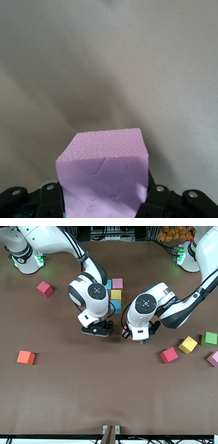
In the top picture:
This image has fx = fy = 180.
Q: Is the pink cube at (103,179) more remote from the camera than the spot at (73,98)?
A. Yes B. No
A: B
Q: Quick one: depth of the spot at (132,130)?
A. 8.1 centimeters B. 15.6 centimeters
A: B
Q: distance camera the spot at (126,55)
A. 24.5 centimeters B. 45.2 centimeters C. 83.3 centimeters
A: A
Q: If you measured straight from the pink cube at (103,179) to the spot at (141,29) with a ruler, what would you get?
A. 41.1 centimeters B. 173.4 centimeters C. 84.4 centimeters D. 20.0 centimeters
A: D
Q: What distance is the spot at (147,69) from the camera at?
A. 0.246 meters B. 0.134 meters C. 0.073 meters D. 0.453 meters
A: A
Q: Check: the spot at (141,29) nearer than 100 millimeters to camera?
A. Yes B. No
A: B
